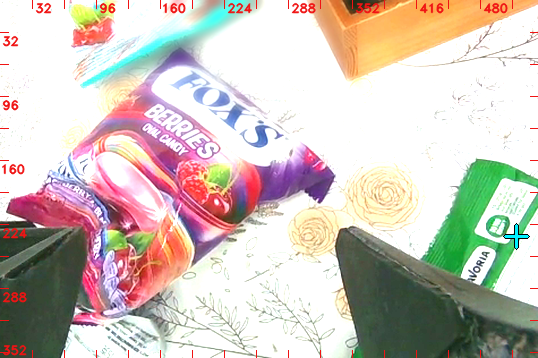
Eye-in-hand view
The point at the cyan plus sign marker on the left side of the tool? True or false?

false

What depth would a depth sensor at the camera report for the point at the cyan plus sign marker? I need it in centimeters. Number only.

18.7

